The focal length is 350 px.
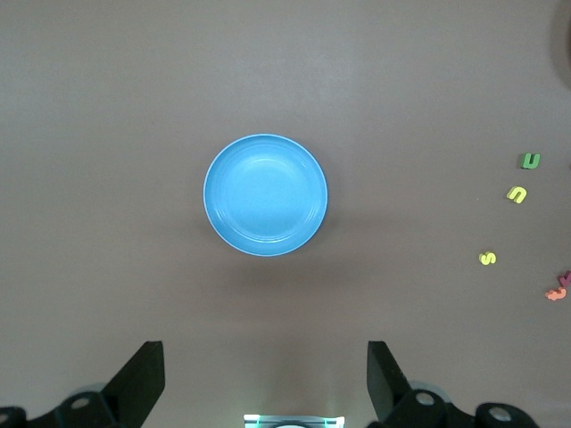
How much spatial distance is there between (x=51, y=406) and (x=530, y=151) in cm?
98.1

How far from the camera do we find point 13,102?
1.771 ft

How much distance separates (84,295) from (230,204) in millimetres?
319

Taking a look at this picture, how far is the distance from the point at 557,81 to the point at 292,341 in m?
0.603

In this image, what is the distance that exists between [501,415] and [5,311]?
786 mm

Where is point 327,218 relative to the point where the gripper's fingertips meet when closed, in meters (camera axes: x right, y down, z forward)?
(0.076, -0.061, 0.414)

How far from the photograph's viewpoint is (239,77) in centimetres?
52.9

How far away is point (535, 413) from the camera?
0.661 meters

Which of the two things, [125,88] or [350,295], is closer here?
[125,88]

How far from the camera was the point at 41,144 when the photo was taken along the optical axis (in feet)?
1.817

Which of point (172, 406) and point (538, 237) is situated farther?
point (172, 406)

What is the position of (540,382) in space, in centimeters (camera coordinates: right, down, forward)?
(47.4, 31.1, 64.6)

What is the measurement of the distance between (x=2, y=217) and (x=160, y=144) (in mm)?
305

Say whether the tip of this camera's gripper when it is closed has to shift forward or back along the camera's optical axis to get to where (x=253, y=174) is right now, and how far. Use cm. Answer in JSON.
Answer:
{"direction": "forward", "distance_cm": 39.1}

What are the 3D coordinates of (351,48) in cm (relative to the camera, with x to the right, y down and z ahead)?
(9.4, -25.5, 51.8)

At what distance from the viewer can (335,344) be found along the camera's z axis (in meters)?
0.631

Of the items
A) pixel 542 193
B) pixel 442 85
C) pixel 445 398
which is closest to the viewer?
pixel 442 85

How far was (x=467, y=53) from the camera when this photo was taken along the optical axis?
51.8cm

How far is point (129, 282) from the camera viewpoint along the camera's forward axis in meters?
0.607

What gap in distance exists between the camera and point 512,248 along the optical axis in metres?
0.587

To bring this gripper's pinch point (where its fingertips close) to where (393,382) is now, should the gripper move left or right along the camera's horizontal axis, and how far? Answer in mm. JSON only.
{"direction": "right", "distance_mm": 46}

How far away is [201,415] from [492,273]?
607 millimetres

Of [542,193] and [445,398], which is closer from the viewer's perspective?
[542,193]

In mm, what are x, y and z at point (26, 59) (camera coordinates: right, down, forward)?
(-401, -243, 525)

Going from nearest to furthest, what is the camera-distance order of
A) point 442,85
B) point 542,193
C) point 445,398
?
point 442,85 < point 542,193 < point 445,398

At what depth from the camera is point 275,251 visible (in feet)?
1.861

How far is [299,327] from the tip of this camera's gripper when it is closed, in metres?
0.480
